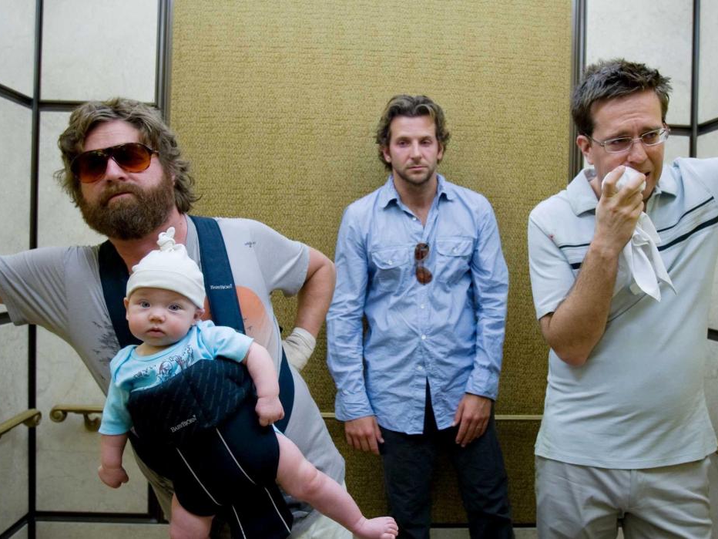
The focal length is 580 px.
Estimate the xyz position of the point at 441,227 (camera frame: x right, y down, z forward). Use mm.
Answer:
(327, -165, 2281)

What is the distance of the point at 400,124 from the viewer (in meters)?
2.26

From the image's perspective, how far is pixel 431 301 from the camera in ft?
7.34

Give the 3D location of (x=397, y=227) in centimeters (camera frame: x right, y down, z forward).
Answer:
(16, -17, 229)

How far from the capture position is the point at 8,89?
93.6 inches

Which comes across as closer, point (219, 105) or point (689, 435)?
point (689, 435)

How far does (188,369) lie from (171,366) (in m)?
0.04

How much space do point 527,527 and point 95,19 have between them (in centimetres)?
293

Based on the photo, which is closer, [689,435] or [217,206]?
[689,435]

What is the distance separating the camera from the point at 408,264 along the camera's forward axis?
2.25 meters

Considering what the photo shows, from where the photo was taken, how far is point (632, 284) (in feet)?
4.76

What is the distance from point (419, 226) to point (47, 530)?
6.89 feet

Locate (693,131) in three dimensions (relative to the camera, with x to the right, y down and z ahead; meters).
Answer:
(1.47, -0.61, 2.45)

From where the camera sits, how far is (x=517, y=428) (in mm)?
2585

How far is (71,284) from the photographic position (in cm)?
142

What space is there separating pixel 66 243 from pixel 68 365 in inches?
21.0

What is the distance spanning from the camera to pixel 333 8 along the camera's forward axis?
101 inches

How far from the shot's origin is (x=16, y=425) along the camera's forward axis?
2.41 meters

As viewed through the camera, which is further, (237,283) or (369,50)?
(369,50)

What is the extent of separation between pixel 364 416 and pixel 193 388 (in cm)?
111

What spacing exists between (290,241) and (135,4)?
155cm
